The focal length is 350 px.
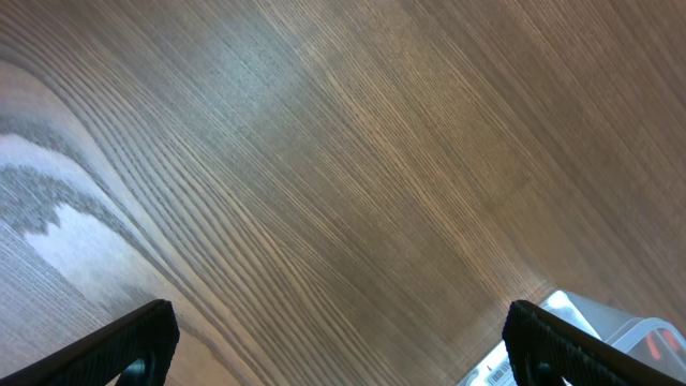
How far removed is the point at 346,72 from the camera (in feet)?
1.00

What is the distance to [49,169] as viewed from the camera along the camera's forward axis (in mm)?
276

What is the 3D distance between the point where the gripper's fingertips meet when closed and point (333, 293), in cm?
23.1

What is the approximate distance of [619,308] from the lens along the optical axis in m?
0.37

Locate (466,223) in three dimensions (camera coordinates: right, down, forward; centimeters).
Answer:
(11.7, 2.8, 33.2)

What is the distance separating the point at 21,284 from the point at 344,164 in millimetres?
283

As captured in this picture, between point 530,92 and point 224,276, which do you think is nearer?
point 224,276

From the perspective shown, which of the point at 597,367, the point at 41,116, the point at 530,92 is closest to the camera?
the point at 597,367

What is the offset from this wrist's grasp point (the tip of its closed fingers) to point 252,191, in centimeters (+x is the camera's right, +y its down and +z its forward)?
(-7.8, -3.6, 20.6)

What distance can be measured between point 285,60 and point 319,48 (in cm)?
3.1

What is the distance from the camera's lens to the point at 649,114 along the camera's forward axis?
1.154 ft

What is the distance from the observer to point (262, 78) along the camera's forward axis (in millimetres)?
294

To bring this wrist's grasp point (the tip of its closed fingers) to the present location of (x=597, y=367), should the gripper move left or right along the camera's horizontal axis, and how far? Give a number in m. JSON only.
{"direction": "right", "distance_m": 0.046}

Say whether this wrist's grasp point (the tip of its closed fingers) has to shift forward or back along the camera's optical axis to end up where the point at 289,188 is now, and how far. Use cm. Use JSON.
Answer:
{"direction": "forward", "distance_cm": 21.0}

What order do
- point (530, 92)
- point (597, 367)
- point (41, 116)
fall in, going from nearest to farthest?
point (597, 367)
point (41, 116)
point (530, 92)

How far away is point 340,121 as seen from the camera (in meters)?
0.31

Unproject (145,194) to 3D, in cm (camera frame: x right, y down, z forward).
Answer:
(-16.6, 0.0, 28.8)

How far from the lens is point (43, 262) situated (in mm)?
281

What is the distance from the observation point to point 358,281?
12.66 inches

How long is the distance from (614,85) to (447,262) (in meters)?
0.24

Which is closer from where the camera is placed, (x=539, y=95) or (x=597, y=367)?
(x=597, y=367)

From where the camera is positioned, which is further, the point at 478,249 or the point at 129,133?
the point at 478,249

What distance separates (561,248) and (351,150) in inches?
9.31

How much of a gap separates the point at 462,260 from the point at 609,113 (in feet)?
0.69

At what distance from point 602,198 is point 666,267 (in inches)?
4.41

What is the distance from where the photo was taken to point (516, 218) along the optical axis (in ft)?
1.11

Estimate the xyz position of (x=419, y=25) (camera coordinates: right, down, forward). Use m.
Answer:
(0.067, -0.151, 0.310)
